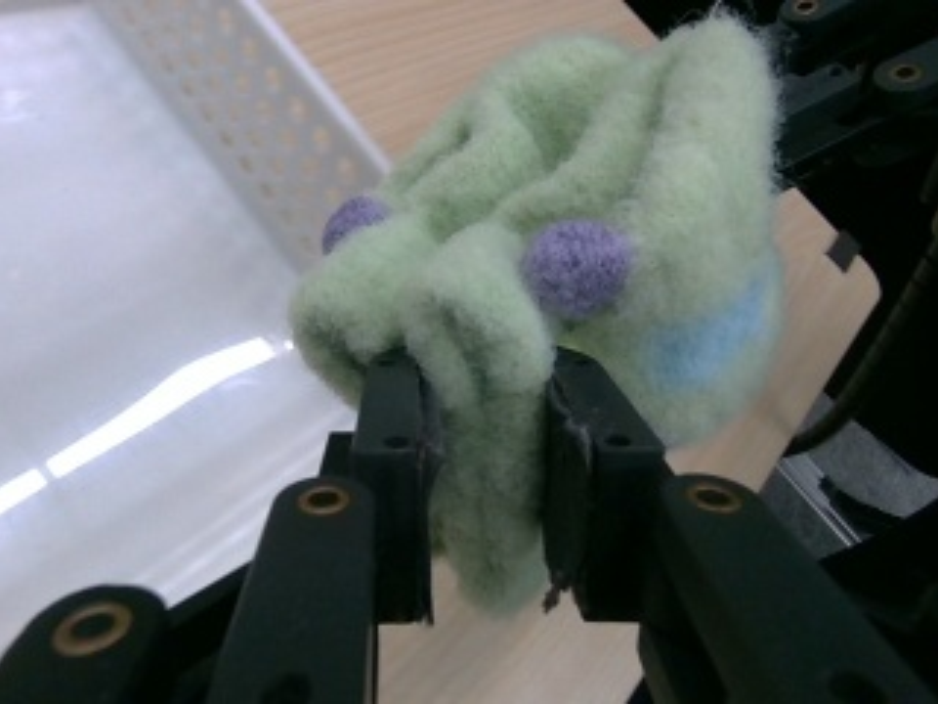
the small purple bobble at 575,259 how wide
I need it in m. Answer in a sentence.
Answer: Measured across, the small purple bobble at 575,259 comes to 0.014 m.
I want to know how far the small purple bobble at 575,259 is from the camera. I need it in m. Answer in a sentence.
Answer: In this image, the depth of the small purple bobble at 575,259 is roughly 0.085 m.
